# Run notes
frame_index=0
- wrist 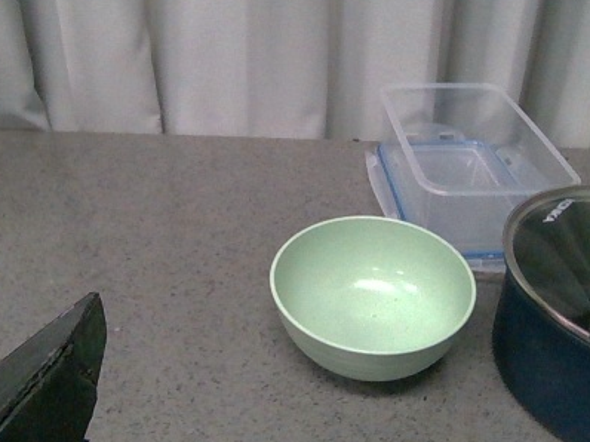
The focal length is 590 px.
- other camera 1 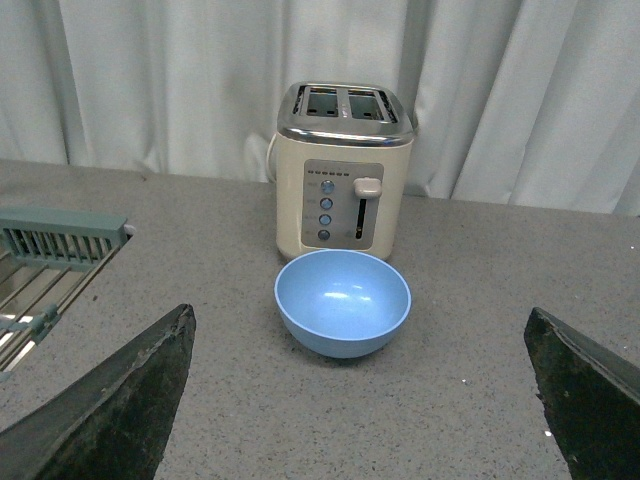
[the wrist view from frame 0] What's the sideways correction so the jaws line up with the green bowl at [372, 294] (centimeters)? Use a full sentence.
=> The off-center distance of the green bowl at [372, 294] from the gripper centerline is 5.6 centimetres right.
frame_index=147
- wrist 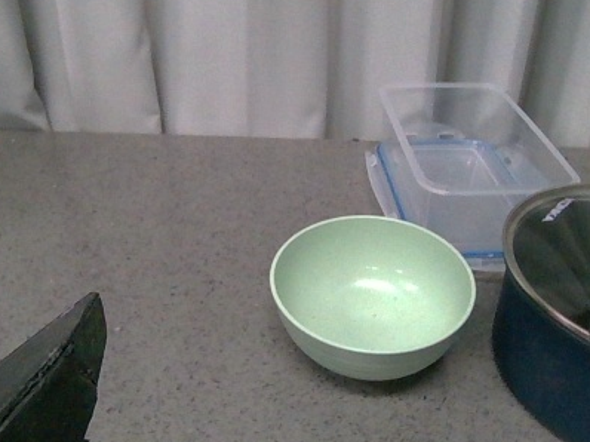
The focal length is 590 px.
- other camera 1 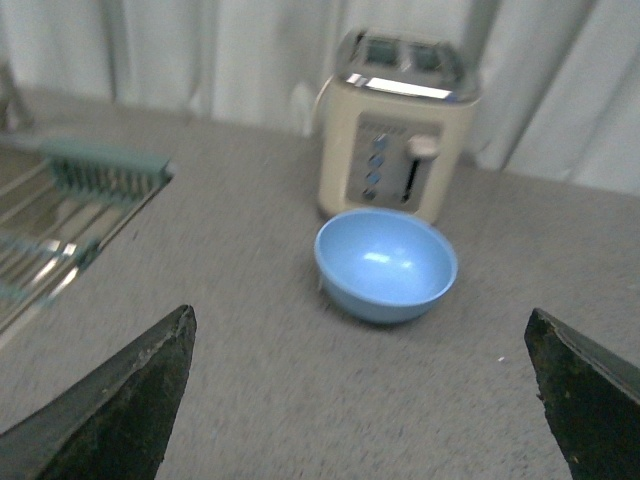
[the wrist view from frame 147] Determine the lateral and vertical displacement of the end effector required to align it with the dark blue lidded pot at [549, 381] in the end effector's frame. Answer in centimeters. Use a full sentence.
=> To aim the arm at the dark blue lidded pot at [549, 381], jog it 14.5 centimetres right and 21.0 centimetres down.
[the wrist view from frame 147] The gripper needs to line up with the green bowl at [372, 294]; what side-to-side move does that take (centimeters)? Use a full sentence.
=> For the fingers to line up with the green bowl at [372, 294], the hand should shift 5.6 centimetres right.
